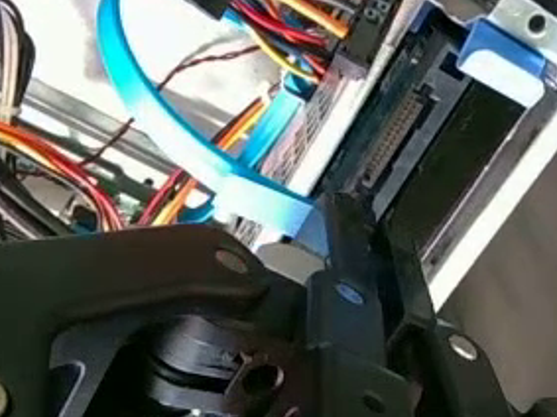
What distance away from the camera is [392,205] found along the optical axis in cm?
17.0

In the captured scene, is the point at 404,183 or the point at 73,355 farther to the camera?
the point at 404,183

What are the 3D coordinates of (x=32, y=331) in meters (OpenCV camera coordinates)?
(-0.026, 0.013, 0.082)

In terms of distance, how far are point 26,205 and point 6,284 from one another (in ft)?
0.575

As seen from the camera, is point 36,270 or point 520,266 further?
point 520,266

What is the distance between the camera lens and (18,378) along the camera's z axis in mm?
75

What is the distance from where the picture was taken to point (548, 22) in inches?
5.79

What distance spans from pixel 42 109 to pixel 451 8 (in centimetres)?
21.3

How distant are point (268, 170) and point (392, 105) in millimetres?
66

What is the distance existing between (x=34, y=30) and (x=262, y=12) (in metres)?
0.147

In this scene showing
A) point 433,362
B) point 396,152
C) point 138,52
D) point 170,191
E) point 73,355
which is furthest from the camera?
point 138,52

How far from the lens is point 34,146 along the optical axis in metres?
0.229

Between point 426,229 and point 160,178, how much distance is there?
17.7 cm

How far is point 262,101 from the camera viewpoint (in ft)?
0.796

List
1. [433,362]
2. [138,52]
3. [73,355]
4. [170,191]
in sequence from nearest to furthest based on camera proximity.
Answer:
[73,355]
[433,362]
[170,191]
[138,52]

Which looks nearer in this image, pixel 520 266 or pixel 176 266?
pixel 176 266

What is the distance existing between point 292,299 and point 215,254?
1.5 cm

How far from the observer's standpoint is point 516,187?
0.541 feet

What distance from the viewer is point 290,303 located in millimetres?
117

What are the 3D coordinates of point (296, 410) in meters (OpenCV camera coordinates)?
(0.002, 0.024, 0.092)

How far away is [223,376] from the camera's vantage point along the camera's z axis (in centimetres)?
10.9

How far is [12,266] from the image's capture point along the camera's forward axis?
91mm

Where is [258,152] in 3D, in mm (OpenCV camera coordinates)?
(-6, -16, 233)
